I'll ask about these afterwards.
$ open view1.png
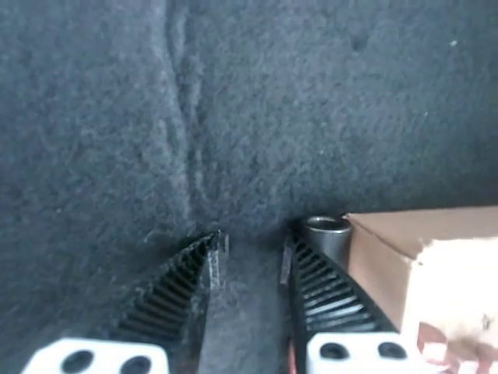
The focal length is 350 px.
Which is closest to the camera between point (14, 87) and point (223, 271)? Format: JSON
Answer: {"value": "point (14, 87)"}
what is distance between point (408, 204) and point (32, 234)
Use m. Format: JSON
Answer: {"value_m": 0.138}
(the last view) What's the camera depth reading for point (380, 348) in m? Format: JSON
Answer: {"value_m": 0.076}
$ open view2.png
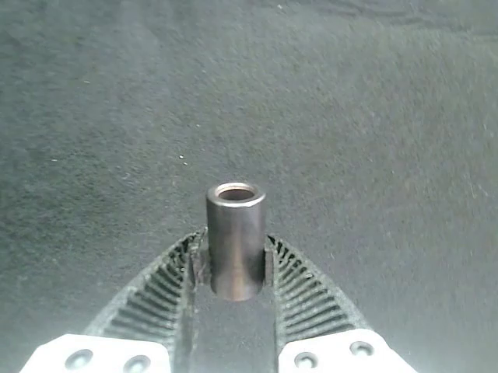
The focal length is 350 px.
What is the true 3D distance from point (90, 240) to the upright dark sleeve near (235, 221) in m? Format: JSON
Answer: {"value_m": 0.083}
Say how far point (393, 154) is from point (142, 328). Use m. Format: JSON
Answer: {"value_m": 0.203}
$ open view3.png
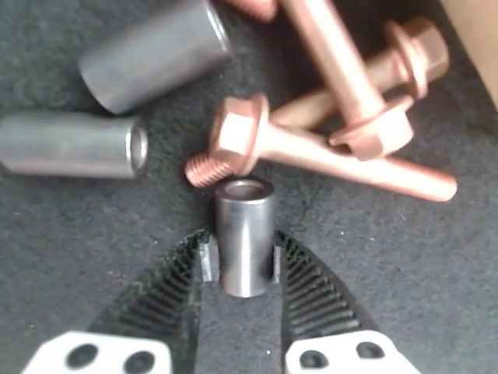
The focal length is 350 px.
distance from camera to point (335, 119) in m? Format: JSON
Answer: {"value_m": 0.107}
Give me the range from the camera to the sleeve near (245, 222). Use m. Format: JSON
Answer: {"value_m": 0.106}
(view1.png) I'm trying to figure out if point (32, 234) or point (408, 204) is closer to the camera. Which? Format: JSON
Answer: {"value": "point (32, 234)"}
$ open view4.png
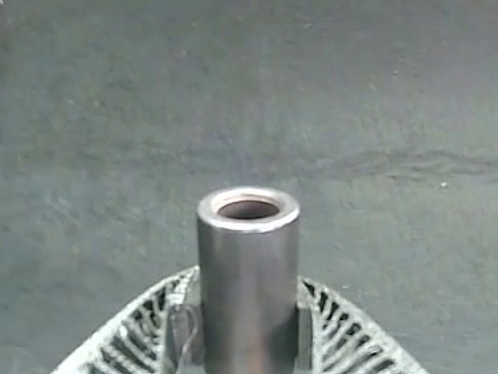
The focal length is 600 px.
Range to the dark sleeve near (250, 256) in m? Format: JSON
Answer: {"value_m": 0.109}
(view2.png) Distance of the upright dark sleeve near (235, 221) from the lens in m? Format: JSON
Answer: {"value_m": 0.109}
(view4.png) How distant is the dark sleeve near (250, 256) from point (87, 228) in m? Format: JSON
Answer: {"value_m": 0.131}
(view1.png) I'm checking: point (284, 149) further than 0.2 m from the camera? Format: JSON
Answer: {"value": false}
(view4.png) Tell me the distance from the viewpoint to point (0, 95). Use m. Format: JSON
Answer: {"value_m": 0.249}
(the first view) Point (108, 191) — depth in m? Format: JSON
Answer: {"value_m": 0.110}
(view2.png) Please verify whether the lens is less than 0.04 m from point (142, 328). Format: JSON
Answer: {"value": false}
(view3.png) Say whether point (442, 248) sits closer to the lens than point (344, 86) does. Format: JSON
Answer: {"value": false}
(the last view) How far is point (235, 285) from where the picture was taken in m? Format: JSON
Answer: {"value_m": 0.112}
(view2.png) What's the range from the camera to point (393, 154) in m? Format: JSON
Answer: {"value_m": 0.239}
